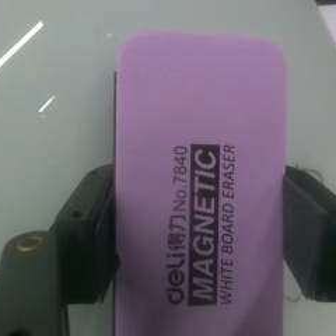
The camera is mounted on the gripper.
the purple eraser near <197, 174> to the point at <205, 58> straight line - 0.032 metres
the point at <257, 244> to the point at <91, 214> straight line - 0.047 metres
the point at <242, 63> to the point at <101, 95> straight line - 0.063 metres
the point at <193, 217> to the point at <150, 314> straight line - 0.027 metres
